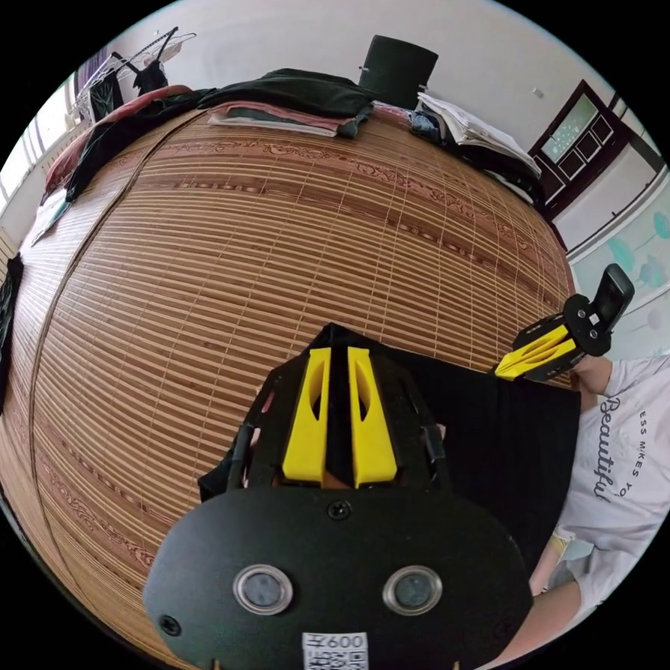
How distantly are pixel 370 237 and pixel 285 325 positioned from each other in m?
0.206

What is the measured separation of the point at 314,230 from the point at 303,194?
90mm

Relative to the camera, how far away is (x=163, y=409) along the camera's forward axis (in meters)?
0.199

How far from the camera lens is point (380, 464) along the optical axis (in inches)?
2.45

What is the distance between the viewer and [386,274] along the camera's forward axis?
0.317 m

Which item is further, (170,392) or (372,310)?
(372,310)

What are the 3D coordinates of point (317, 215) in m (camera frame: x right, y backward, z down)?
(-0.030, -0.329, -0.202)

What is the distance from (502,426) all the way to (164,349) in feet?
1.649

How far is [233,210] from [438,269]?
0.368 meters

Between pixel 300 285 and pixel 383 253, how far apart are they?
5.77 inches

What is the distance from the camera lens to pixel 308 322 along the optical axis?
27.1 centimetres

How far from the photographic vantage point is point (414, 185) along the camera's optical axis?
35.9cm

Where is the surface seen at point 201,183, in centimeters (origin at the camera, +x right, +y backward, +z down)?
(-26.3, -30.9, -30.3)

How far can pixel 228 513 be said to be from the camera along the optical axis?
0.040 metres

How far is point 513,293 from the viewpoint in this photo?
36.7 centimetres

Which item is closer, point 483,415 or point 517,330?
point 483,415

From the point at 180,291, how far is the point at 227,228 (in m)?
0.123

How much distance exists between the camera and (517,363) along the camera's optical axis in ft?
0.904

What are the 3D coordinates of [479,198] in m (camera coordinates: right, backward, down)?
(0.355, -0.393, -0.349)

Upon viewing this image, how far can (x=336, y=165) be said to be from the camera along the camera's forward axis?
1.123ft

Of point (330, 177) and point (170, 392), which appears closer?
point (170, 392)
